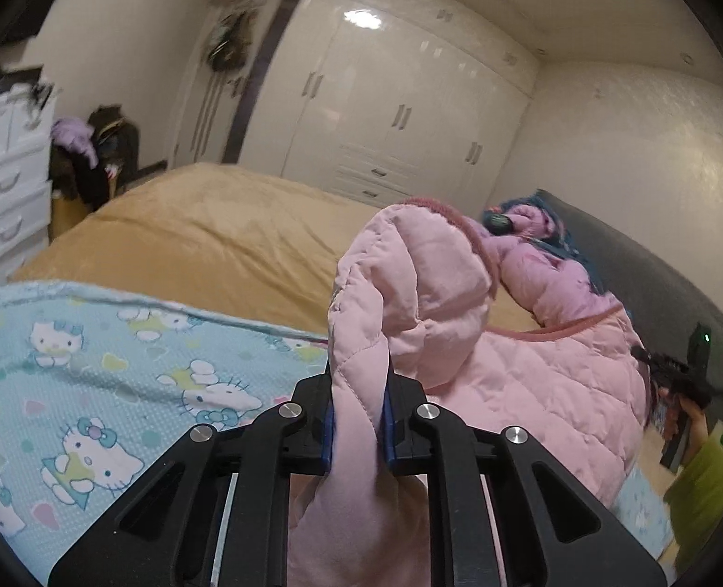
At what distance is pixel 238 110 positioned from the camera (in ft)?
6.468

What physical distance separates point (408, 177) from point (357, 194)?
1.636ft

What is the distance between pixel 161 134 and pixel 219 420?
3115 millimetres

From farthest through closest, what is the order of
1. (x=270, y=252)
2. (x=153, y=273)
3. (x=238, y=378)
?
(x=270, y=252) > (x=153, y=273) > (x=238, y=378)

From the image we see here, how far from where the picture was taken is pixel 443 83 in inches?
79.31

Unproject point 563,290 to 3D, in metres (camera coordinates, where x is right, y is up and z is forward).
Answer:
(0.765, 0.005, 0.899)

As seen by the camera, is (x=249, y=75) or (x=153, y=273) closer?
(x=153, y=273)

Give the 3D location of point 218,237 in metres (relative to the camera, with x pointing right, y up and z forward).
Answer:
(-0.339, 0.132, 0.616)

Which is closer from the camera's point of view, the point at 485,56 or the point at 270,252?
the point at 270,252

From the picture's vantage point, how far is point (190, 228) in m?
0.595

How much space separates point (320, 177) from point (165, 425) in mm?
2390

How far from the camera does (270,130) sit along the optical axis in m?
2.017

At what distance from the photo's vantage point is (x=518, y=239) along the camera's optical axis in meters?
1.299

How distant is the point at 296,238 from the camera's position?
0.789m

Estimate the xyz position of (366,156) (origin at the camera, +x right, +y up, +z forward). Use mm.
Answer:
(50, 1187, 2307)

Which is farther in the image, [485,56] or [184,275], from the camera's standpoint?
[485,56]

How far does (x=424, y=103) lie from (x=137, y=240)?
8.200 feet

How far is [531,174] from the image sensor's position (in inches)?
85.86

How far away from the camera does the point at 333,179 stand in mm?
2359

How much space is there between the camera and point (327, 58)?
175.2 cm

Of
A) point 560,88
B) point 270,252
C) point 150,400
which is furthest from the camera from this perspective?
point 560,88

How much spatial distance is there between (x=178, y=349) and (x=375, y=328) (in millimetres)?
331

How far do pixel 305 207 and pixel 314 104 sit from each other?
1.489 metres
